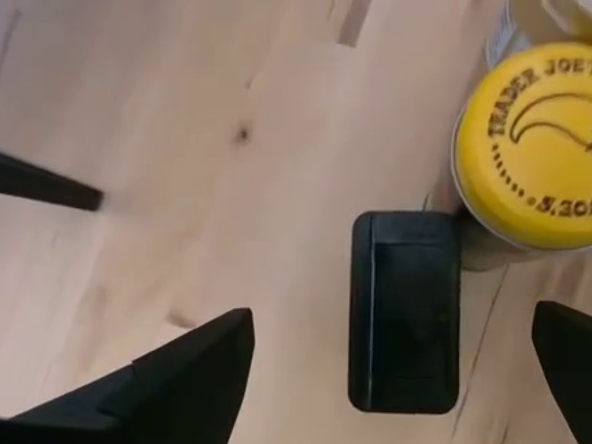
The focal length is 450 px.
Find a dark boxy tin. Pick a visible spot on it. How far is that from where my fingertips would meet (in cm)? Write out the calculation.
Where the fingertips would meet: pixel (393, 328), depth ≈ 11.0 cm
Dark boxy tin: pixel (404, 314), depth ≈ 12.4 cm
Ahead = object depth − fingertip depth = 12.4 − 11.0 = 1.4 cm
Right of the fingertips ≈ 0.4 cm
Down from the fingertips ≈ -0.1 cm
Straight-line distance = √(ahead² + right² + down²) = √(1.4² + 0.4² + (-0.1)²) = 1.5 cm
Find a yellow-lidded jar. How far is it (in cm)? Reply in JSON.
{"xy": [565, 143], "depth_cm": 9.9}
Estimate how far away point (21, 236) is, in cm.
22.0
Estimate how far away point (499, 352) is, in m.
0.201
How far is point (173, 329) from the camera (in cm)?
21.1
